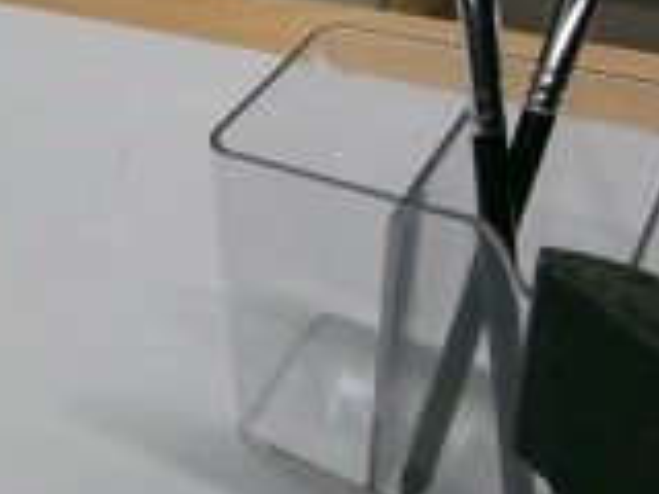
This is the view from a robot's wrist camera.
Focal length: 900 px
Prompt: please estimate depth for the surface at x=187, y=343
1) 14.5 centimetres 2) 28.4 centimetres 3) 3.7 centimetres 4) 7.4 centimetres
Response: 2)

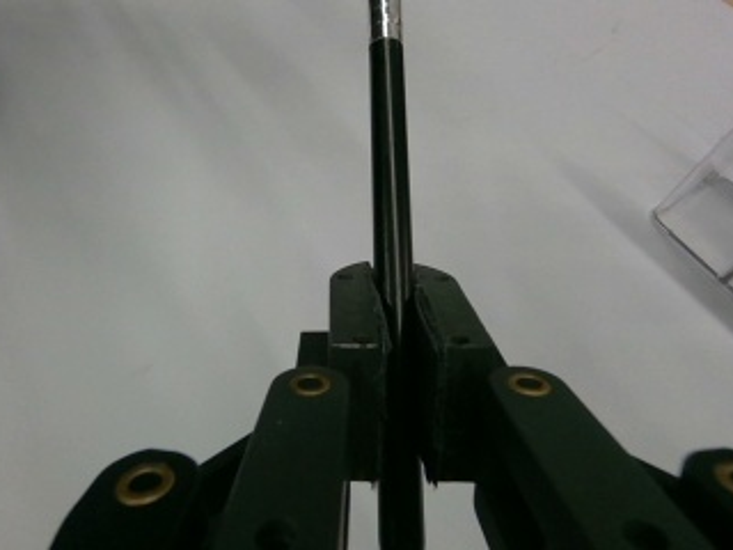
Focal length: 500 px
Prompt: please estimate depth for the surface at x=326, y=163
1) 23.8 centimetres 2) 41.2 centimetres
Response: 1)

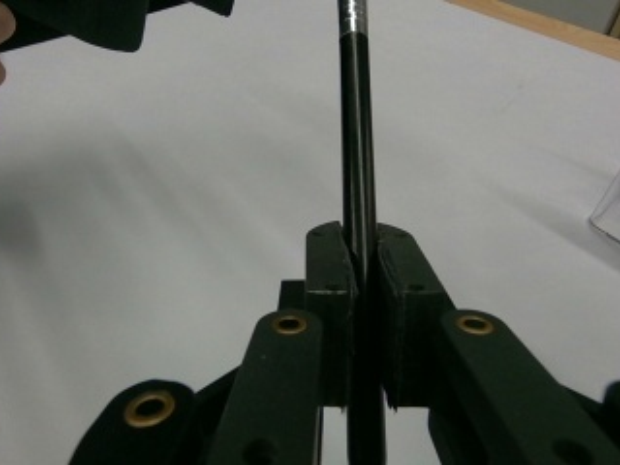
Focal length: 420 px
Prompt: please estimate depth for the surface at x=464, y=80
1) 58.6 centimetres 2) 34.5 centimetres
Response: 2)

